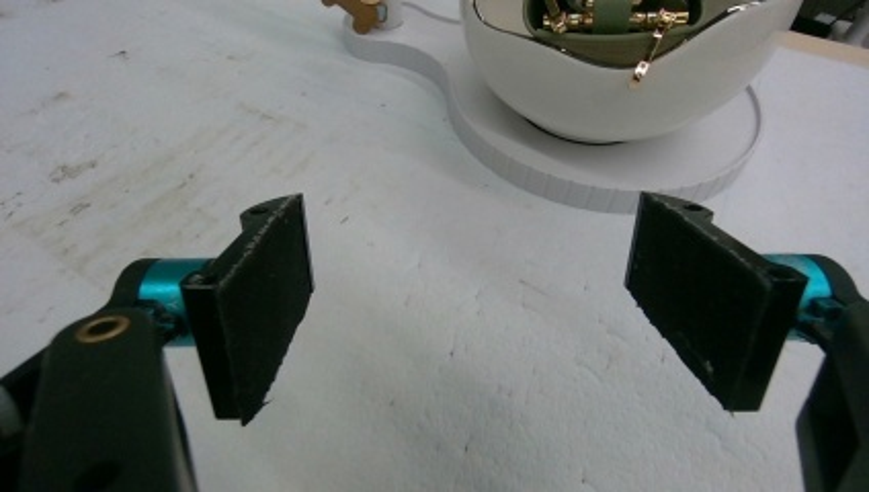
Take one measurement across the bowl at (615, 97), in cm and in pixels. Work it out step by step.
Physical span ≈ 10.8 cm
Edge pixels: (480, 71), (759, 71)
Apparent span = 759 - 480 = 279 px
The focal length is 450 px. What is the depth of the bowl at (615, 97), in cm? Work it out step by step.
Depth = focal length · physical span / apparent span = 450 · 10.8 / 279 = 17.4 cm
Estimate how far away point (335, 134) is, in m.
0.242
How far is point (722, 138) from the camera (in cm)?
22.1
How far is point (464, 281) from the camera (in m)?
0.184
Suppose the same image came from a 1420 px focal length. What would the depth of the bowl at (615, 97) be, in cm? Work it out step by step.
Depth = focal length · physical span / apparent span = 1420 · 10.8 / 279 = 55.0 cm
